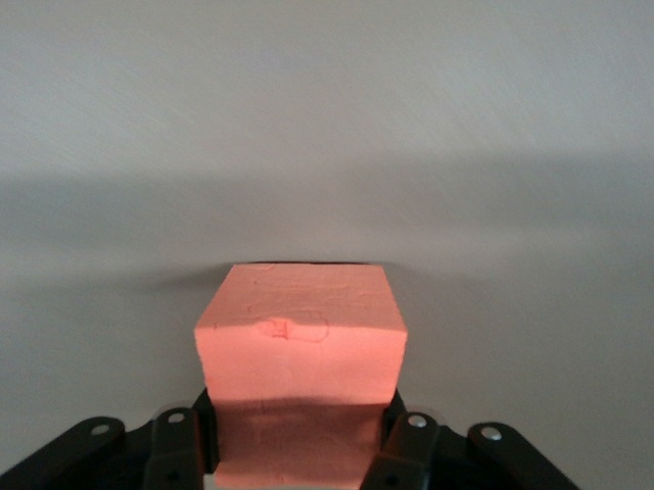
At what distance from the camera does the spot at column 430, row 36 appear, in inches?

The spot at column 430, row 36 sits about 6.1 in away.

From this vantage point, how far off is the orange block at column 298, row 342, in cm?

It's roughly 11.4 cm from the lens.

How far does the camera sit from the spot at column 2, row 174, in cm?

I'd say 16.4 cm.

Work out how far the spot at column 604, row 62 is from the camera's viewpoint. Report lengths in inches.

Around 6.2 in.

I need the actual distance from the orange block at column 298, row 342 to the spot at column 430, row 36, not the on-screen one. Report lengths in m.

It's about 0.127 m.

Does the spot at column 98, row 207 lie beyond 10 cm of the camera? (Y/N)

Y

